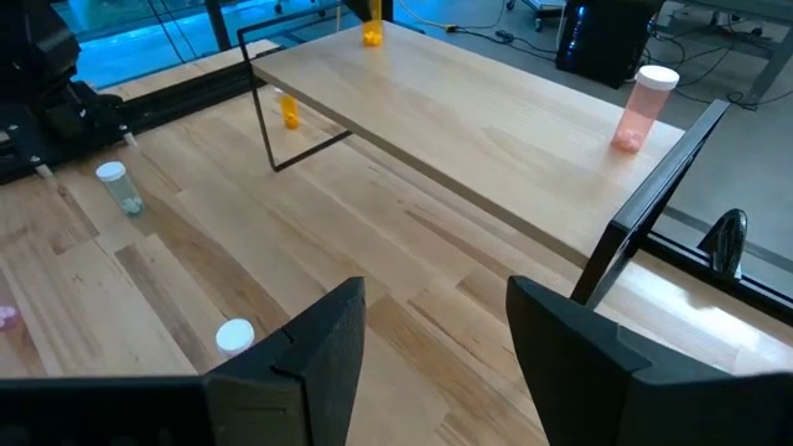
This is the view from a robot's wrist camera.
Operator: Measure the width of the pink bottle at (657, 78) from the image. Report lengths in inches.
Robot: 0.9
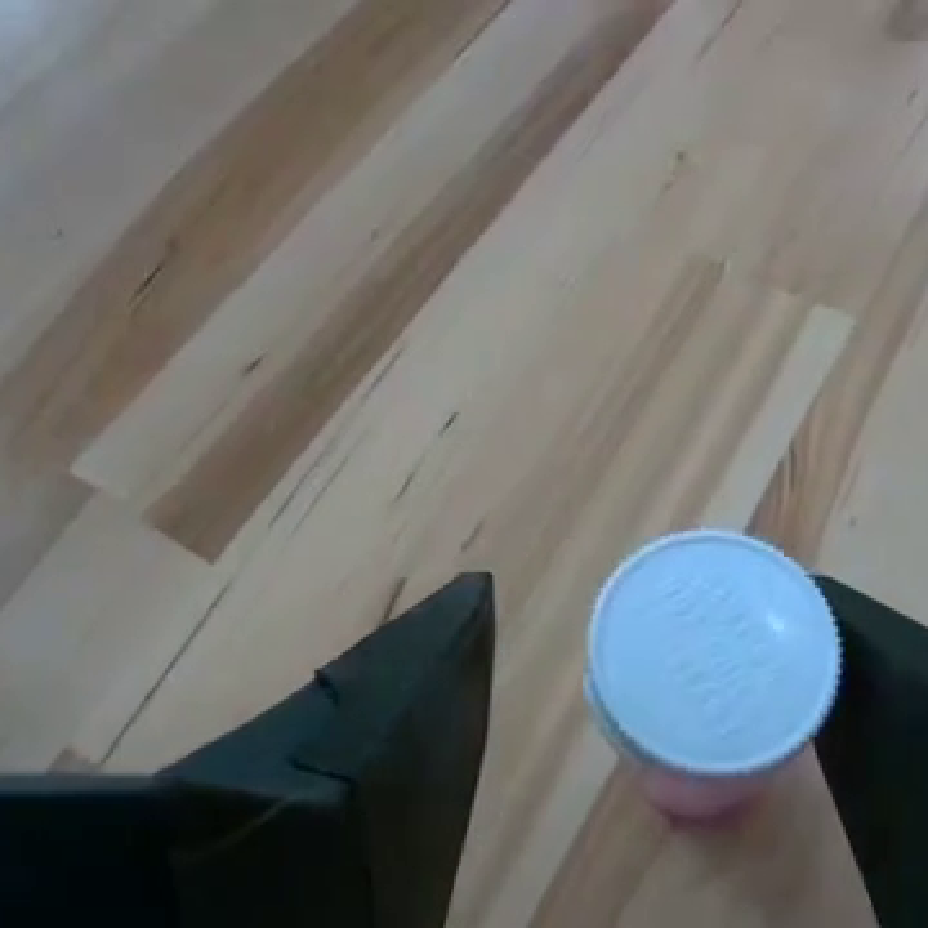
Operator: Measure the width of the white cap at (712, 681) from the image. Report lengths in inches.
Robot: 1.0
